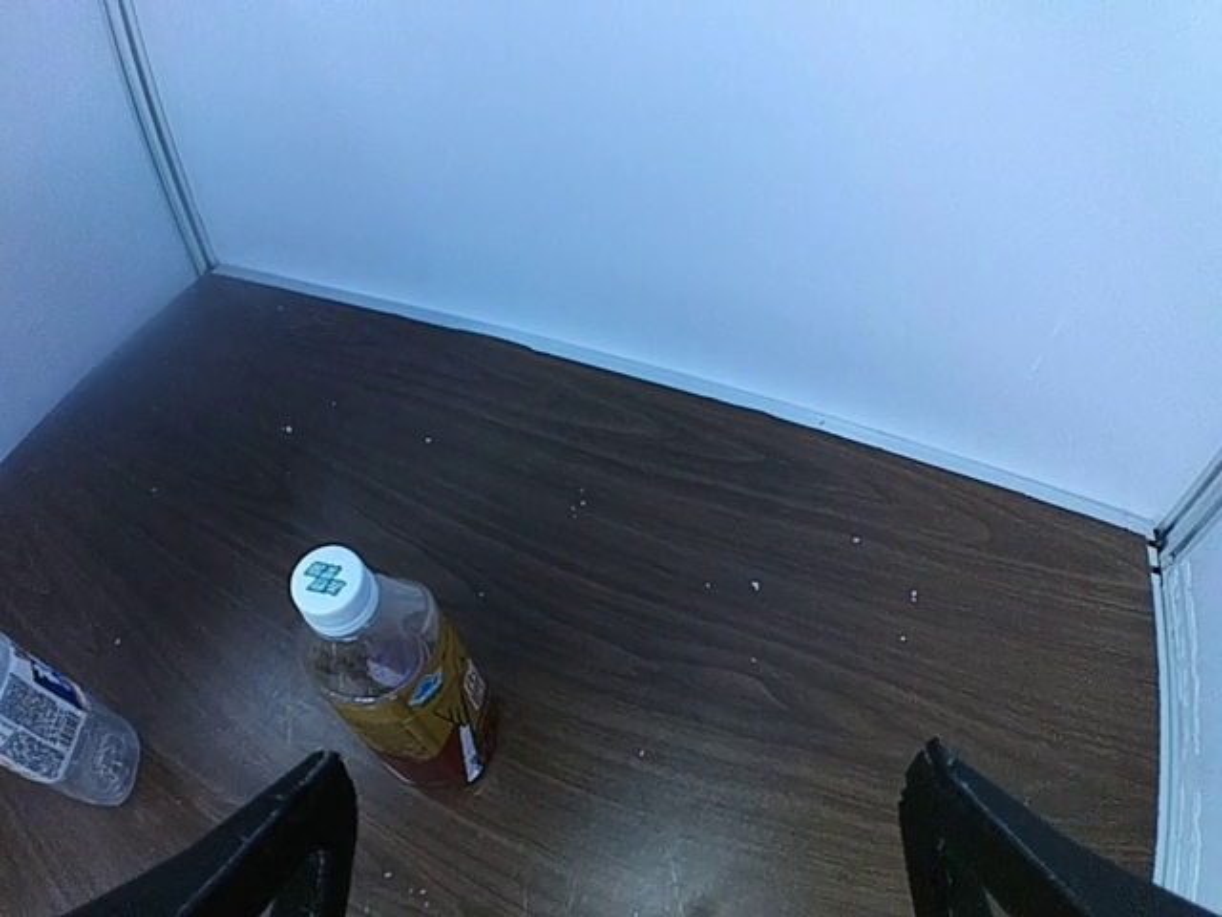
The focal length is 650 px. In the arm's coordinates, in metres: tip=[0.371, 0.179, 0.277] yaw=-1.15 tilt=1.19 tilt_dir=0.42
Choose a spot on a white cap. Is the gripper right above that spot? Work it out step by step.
White cap: pixel (333, 587)
Spot straight below the gripper: (635, 912)
Offset right in the image ≈ -0.103 m
Offset up in the image ≈ 0.089 m
Image right, in the arm's axes = (cos(yaw), sin(yaw)) = (cos(-1.15), sin(-1.15)) = (0.408, -0.913)
Image up, in the arm's axes = (-sin(yaw), cos(yaw)) = (0.913, 0.408)
Move = offset right × image right + offset up × image up = -0.103 × (0.408, -0.913) + 0.089 × (0.913, 0.408) = (0.039, 0.130) m
New position = tip + move = (0.371, 0.179) + (0.039, 0.130) = (0.410, 0.309) m
Length of the move = √(0.039² + 0.130²) = 0.136 m
Lined up (within 0.02 m)? 0.136 ≥ 0.02, so no
